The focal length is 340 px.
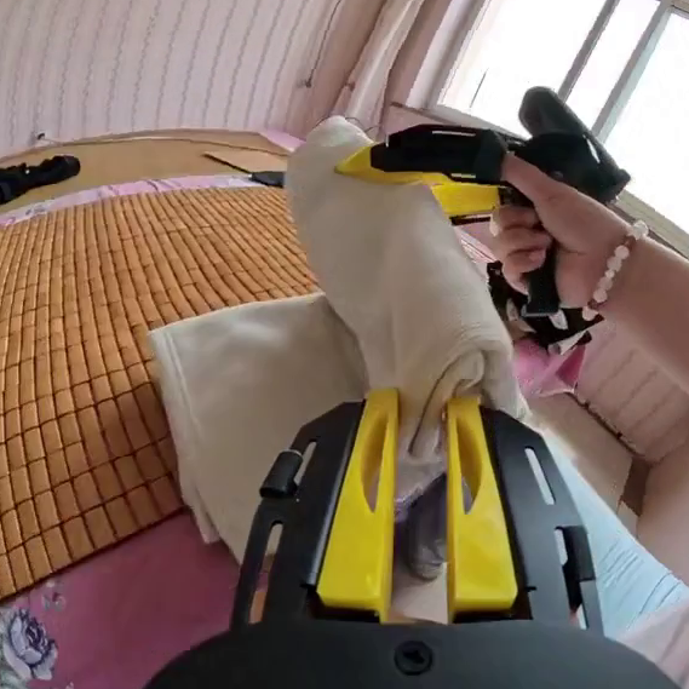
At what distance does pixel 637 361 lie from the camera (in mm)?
1154

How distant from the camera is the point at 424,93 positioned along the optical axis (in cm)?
179.4

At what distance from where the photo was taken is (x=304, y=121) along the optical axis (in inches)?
77.82

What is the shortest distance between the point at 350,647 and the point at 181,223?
2.641 feet

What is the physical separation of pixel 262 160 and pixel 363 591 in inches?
57.80

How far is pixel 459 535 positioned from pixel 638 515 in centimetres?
163.2

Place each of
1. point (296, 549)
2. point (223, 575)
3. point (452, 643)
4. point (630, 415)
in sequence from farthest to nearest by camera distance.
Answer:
point (630, 415)
point (223, 575)
point (296, 549)
point (452, 643)

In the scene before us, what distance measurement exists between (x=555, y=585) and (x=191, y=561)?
290mm

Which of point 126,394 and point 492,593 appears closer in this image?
point 492,593

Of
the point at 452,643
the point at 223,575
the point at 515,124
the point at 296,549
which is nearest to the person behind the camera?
the point at 452,643

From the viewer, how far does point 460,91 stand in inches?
68.28

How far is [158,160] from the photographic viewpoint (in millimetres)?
1057

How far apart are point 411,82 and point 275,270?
1.872 metres

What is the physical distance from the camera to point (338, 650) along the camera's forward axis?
0.137 feet

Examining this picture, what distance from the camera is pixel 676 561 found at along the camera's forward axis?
57.5cm

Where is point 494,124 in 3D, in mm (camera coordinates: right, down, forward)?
(768, -1295, 1616)

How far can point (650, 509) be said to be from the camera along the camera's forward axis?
91.6 cm

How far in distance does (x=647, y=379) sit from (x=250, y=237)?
1.642 m

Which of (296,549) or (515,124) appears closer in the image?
(296,549)

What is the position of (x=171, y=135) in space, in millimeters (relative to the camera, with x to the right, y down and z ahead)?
(-872, -999, 1407)

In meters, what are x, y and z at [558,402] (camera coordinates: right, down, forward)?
(1.025, 0.264, 1.405)

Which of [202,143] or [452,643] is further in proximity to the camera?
[202,143]

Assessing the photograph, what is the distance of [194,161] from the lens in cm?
110.0
